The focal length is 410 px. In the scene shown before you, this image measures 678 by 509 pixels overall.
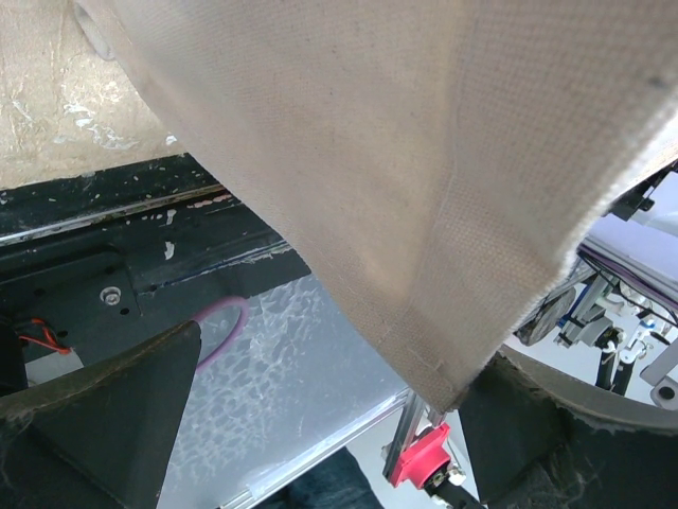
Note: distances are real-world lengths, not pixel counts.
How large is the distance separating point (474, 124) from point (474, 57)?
0.010 meters

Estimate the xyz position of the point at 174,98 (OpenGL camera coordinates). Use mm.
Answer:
(-68, 64, -162)

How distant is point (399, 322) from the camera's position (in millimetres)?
113

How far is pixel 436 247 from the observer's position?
0.089m

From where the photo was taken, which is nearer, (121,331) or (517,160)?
(517,160)

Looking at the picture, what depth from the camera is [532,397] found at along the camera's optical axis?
82mm

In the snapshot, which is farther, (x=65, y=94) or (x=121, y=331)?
(x=121, y=331)

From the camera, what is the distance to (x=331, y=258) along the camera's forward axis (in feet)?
0.429

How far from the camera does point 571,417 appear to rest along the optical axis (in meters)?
0.068

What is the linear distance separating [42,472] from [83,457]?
0.037ft

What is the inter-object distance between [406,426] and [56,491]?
912 mm

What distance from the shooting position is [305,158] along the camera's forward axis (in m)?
0.112

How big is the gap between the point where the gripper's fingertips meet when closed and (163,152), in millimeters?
182

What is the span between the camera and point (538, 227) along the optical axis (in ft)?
0.213

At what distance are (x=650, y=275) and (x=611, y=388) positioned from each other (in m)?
0.746

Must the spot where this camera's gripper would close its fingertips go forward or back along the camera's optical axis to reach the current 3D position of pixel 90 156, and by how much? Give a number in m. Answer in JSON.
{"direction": "forward", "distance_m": 0.089}

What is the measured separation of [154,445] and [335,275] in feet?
0.231

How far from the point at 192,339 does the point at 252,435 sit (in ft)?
1.470

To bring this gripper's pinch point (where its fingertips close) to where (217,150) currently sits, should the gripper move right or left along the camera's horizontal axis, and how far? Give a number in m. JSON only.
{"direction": "left", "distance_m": 0.040}

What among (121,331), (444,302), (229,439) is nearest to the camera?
(444,302)

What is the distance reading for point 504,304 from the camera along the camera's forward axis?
0.256 feet

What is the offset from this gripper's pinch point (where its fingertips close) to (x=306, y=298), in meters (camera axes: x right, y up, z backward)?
(-0.031, -0.017, -0.282)

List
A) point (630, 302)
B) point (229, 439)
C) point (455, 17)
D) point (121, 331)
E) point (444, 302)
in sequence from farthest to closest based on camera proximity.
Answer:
point (630, 302) → point (229, 439) → point (121, 331) → point (444, 302) → point (455, 17)

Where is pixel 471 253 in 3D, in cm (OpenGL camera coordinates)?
(2.5, 0.1, -8.0)

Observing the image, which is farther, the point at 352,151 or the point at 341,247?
the point at 341,247

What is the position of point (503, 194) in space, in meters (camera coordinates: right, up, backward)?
(0.026, 0.011, -0.068)

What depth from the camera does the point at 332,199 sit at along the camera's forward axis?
0.372 feet
